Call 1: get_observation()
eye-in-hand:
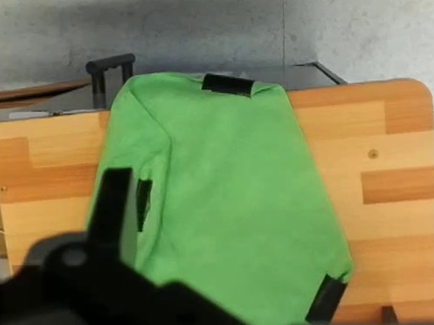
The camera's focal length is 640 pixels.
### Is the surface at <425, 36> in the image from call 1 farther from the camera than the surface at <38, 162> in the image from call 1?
yes

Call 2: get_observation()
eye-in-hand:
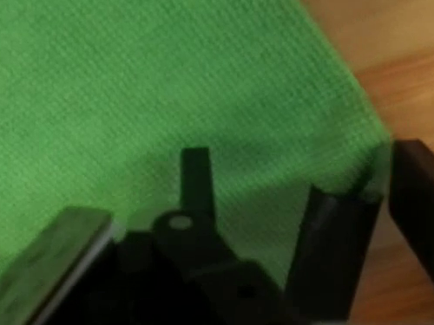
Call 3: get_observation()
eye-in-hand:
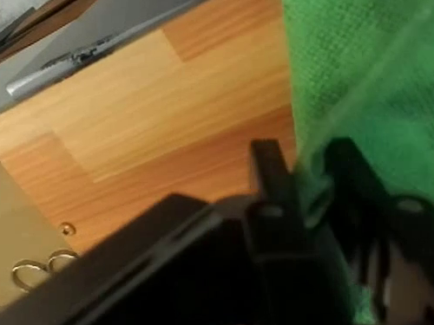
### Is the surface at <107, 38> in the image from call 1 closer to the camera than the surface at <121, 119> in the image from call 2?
no

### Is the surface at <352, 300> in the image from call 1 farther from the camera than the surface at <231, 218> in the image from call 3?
yes

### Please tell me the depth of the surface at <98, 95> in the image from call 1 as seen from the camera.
about 0.810m

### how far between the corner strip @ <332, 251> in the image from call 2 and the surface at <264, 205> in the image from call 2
about 0.025m

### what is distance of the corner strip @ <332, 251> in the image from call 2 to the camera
about 0.172m

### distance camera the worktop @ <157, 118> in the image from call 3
about 0.255m

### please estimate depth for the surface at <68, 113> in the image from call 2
about 0.173m

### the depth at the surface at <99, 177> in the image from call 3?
about 0.283m

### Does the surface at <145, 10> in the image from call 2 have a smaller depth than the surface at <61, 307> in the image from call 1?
no

